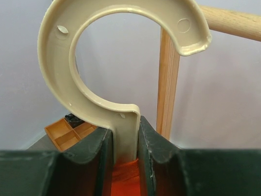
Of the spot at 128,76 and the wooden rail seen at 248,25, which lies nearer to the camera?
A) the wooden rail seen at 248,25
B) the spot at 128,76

A

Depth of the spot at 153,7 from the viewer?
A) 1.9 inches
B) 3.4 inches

B

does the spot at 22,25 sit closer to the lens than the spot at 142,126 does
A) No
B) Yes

A

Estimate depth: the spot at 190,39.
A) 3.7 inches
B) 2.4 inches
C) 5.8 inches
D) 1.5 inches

A

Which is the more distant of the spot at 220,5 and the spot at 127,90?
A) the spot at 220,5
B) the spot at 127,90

B

